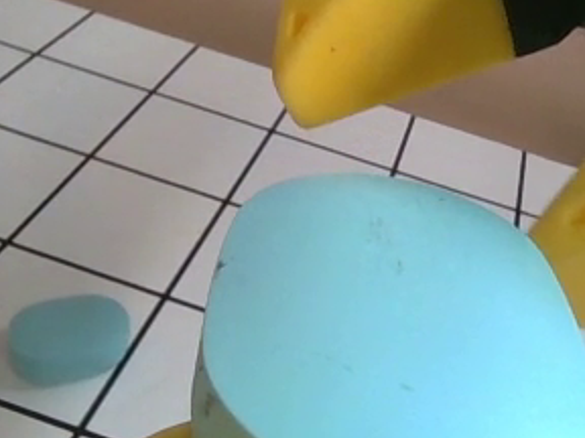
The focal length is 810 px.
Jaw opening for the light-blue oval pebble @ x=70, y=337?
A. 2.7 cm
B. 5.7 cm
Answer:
B. 5.7 cm
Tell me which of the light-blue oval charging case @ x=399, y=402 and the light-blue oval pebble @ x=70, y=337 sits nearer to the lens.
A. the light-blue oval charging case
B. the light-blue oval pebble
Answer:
A. the light-blue oval charging case
